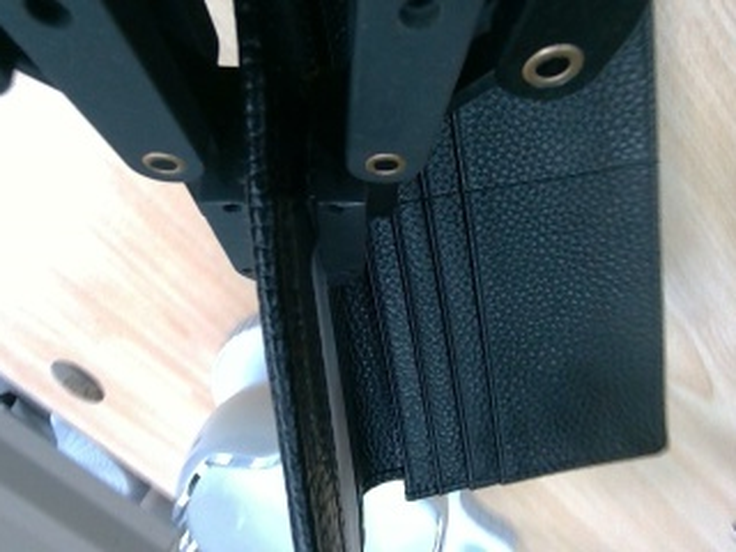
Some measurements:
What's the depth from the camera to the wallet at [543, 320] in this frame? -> 14.5 centimetres
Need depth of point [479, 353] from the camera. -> 14.8 centimetres
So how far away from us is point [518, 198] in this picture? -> 13.3 centimetres
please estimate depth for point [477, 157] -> 12.9 centimetres
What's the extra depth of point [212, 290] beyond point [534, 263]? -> 14.4 centimetres
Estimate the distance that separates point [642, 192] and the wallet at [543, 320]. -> 4.3 centimetres
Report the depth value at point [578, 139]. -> 12.7 centimetres
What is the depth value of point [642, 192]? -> 13.2 centimetres
